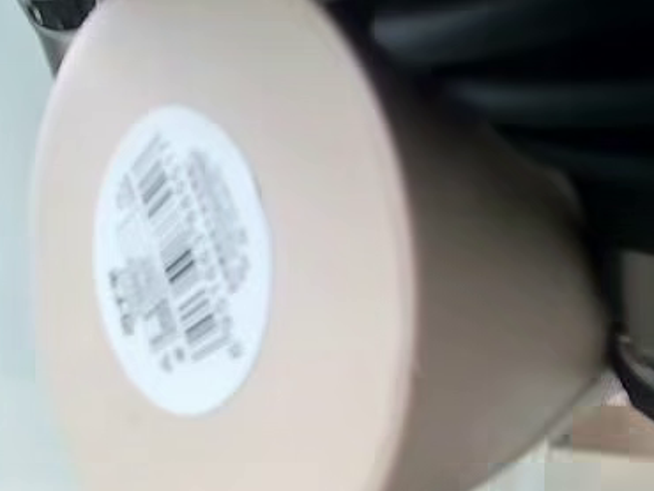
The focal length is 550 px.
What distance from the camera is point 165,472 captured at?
7.7cm

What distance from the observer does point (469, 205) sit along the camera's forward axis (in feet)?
0.207

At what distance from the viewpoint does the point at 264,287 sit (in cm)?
6.5

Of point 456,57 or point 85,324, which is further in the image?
point 85,324

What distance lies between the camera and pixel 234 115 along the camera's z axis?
0.067 meters

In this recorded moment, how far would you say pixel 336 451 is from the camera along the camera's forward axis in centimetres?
6.1

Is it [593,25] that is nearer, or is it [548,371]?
[593,25]

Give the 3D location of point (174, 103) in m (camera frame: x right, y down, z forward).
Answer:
(-0.021, -0.019, 0.072)

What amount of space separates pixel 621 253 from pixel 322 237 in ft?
0.138

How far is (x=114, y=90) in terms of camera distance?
0.079 m

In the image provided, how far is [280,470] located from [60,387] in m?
0.048

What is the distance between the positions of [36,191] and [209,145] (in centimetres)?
4.4

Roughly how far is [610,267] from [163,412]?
0.215 ft

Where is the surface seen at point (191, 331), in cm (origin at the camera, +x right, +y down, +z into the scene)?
(-1.8, 1.2, 7.3)

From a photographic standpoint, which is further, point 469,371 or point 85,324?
point 85,324

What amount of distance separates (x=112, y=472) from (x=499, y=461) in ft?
0.189

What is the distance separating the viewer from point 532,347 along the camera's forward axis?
7.5 cm

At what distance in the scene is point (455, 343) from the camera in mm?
62

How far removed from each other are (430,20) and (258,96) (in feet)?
0.068

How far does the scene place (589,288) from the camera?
0.086 meters

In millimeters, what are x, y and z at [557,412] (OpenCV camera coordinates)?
(34, 25, 87)
